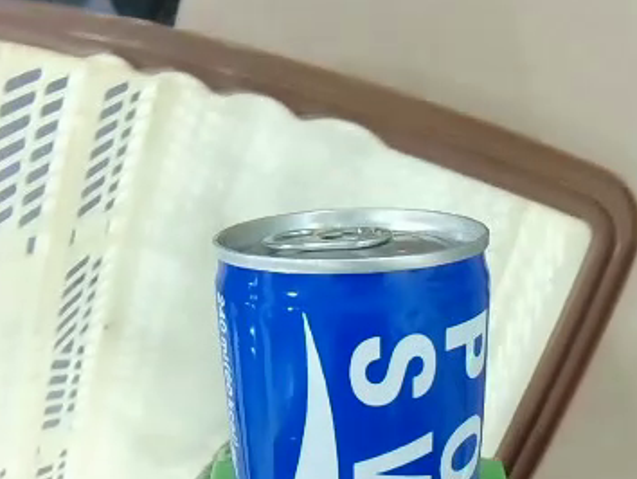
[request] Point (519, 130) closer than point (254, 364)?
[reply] no
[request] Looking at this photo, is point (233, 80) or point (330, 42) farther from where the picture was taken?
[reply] point (330, 42)
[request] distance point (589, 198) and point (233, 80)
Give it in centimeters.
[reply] approximately 10.4 cm
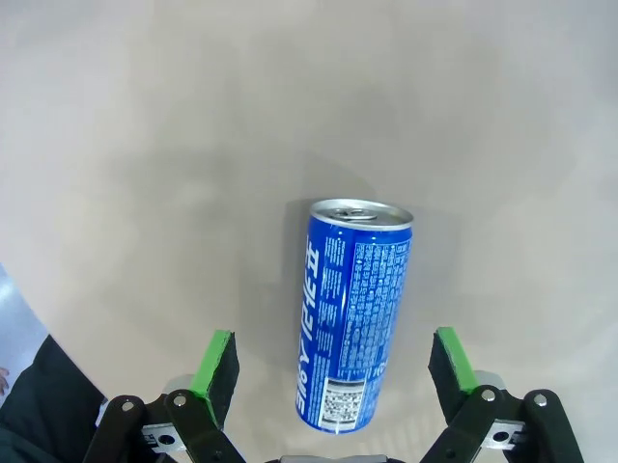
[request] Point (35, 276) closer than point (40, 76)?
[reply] no
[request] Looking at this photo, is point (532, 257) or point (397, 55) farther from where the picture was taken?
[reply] point (532, 257)
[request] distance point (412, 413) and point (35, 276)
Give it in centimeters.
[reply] approximately 33.0 cm
